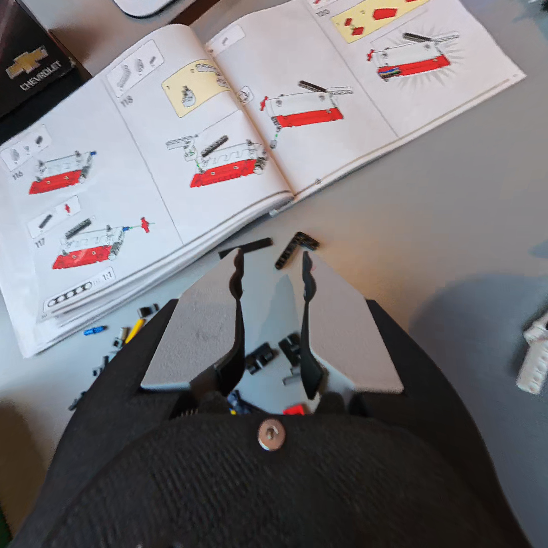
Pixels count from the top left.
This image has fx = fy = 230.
How far into the scene is the bench at column 415, row 192, counting from the camera? Roughly is fine. Answer in a sentence.
Seen from the camera, the bench at column 415, row 192 lies at a depth of 8 inches.
Give an estimate of the distance between the surface at column 108, row 252 and the bench at column 415, row 192. Roughly is fine. Answer in a sentence.
Measured in 3D, the distance from the surface at column 108, row 252 to the bench at column 415, row 192 is 11 inches.
Say the depth of the open manual at column 207, row 118. Roughly is fine. Answer in a sentence.
The open manual at column 207, row 118 appears at a camera distance of 8 inches.
For this photo, is the surface at column 517, row 454 or the surface at column 493, row 85 closer to the camera? Answer in a sentence.
Checking the surface at column 517, row 454 against the surface at column 493, row 85, the one with less depth is the surface at column 517, row 454.
Can you tell how far the surface at column 445, row 283 is from the camera? Roughly is fine. Answer in a sentence.
From the lens, the surface at column 445, row 283 is about 8 inches away.
Estimate how far the surface at column 267, row 27 lies from the open manual at column 207, row 118 in the physical scene. Roughly is fine. Answer in a sentence.
The actual distance between the open manual at column 207, row 118 and the surface at column 267, row 27 is close to 5 inches.
Give me the range from the camera to the surface at column 267, row 27. Roughly is fine. Answer in a sentence.
The camera sees the surface at column 267, row 27 at a depth of 9 inches.
